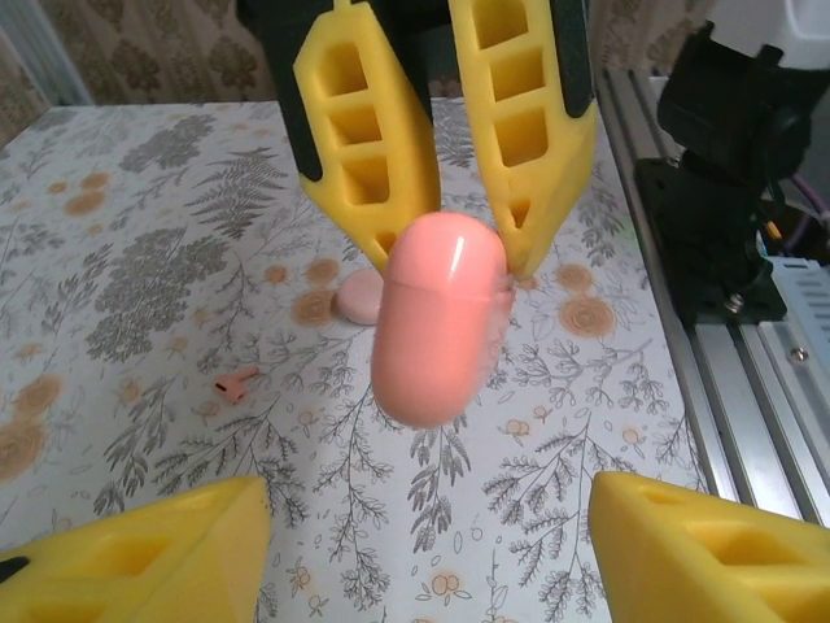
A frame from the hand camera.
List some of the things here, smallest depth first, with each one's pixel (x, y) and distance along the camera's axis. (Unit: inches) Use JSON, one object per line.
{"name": "pink wireless earbud", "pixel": [232, 387], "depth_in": 13.1}
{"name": "pink round object", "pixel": [358, 299], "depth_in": 14.6}

